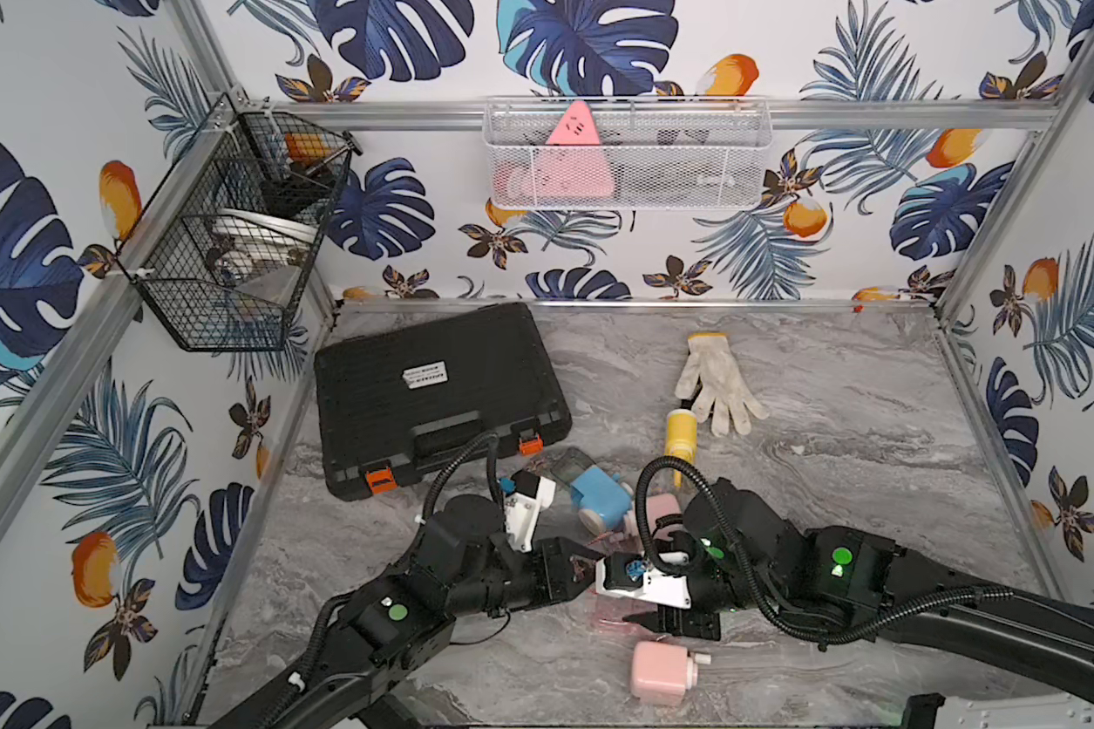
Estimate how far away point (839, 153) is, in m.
1.024
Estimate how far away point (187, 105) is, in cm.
87.3
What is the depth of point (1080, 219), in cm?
87.8
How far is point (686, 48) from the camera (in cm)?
89.8
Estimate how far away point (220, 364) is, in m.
0.956
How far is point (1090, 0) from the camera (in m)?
0.848
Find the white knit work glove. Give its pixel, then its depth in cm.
(723, 392), 108.2 cm
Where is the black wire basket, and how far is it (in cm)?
(230, 259), 84.5 cm
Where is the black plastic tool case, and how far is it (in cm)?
(398, 401), 101.5 cm
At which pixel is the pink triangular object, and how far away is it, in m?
(573, 163), 0.923 m
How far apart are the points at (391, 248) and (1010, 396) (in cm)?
110.6
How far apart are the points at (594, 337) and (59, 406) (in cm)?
77.5
